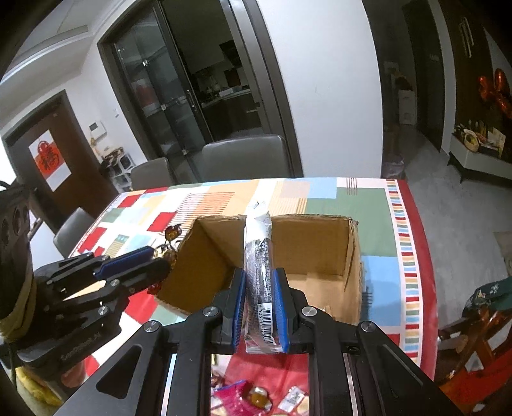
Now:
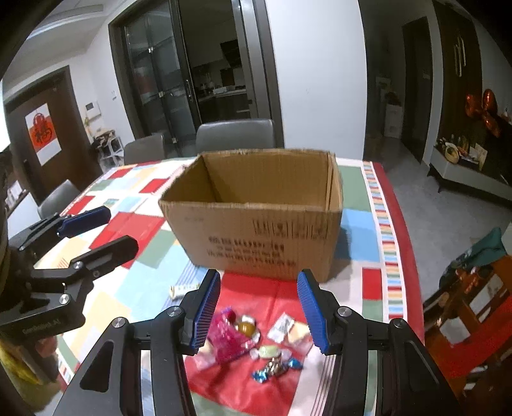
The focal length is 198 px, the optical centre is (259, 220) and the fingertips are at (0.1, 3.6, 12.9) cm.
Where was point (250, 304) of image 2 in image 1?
[263, 376]
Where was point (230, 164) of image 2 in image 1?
[233, 228]
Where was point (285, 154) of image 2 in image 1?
[297, 221]
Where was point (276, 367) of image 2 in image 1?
out of view
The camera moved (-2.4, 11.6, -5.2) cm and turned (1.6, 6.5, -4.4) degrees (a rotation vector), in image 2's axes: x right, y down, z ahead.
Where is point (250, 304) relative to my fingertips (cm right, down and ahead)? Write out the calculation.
In image 1: (263, 376)
Lens distortion: too large to triangulate
Estimated depth ≈ 27.6 cm
Right of the camera ≈ -1.2 cm
Down from the camera ≈ 12.6 cm
From the fingertips = (right, down, depth) − fingertips = (-1.2, 12.6, 27.6) − (0.1, 3.6, 12.9) = (-1.3, 9.0, 14.7) cm
Between the fingers? no
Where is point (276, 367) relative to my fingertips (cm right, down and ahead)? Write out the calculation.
In image 1: out of view, so can't triangulate
Estimated depth ≈ 19.0 cm
Right of the camera ≈ 2.1 cm
Down from the camera ≈ 17.8 cm
From the fingertips = (right, down, depth) − fingertips = (2.1, 17.8, 19.0) − (0.1, 3.6, 12.9) = (2.0, 14.2, 6.1) cm
Between the fingers? no
